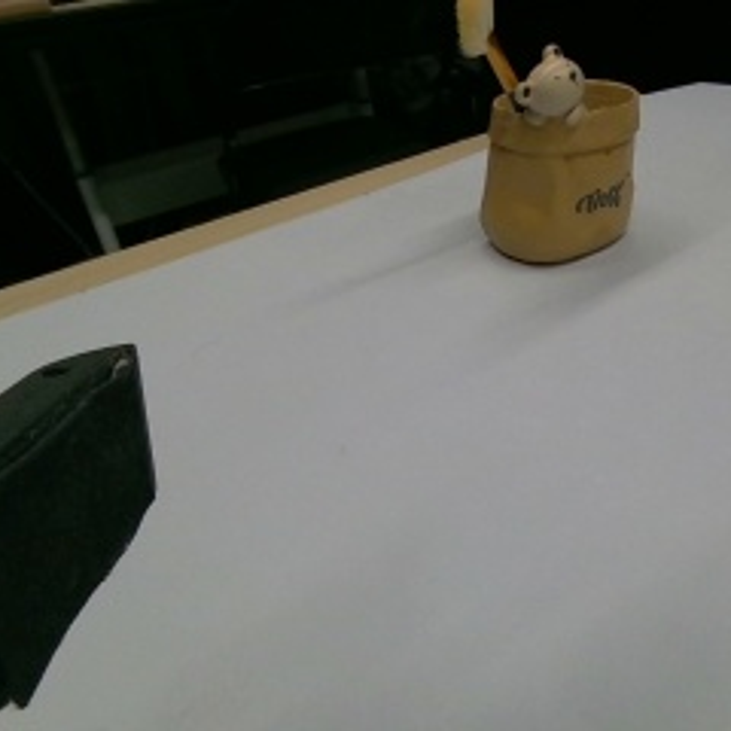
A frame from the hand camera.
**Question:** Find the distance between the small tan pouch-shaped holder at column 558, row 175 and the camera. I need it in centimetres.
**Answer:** ~32.8 cm

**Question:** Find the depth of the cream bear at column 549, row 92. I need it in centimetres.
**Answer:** ~30.1 cm

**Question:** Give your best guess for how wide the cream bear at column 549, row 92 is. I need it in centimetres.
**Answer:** ~3.2 cm

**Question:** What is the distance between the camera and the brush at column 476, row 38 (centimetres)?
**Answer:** ~27.7 cm

